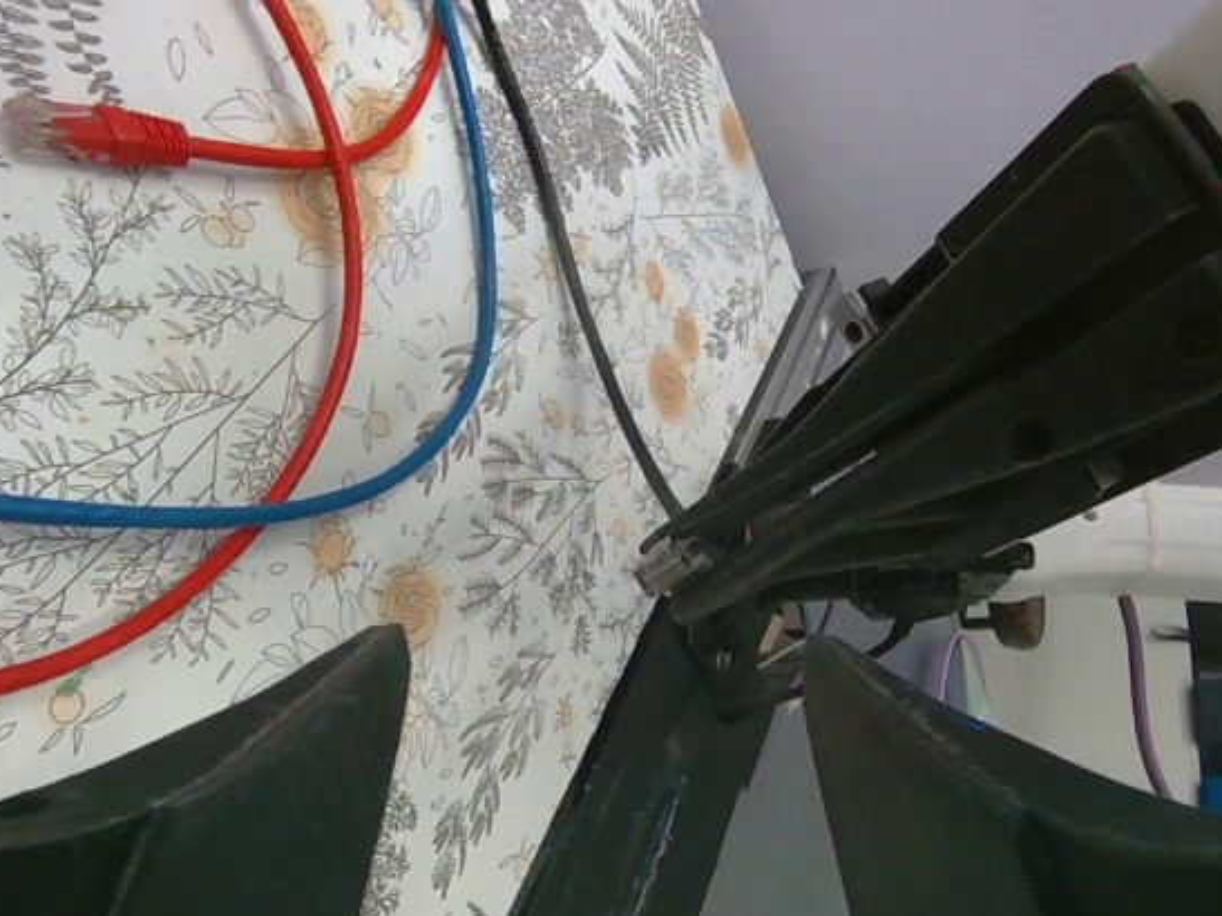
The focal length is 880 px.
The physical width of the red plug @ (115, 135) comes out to 14 millimeters.
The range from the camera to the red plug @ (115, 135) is 222 millimeters.
